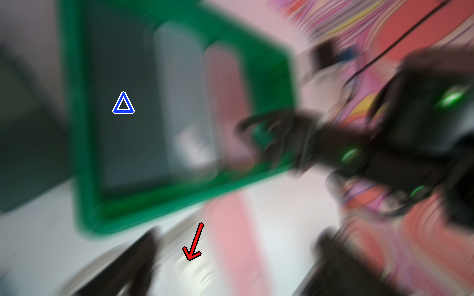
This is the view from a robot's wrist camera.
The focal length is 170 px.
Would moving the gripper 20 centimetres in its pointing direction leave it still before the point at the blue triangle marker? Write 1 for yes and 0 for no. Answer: 0
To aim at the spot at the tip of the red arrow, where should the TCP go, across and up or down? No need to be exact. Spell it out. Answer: left: six centimetres, down: thirteen centimetres
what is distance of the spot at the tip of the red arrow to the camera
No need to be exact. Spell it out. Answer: twenty-one centimetres
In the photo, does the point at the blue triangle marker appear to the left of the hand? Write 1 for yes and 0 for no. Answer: 1
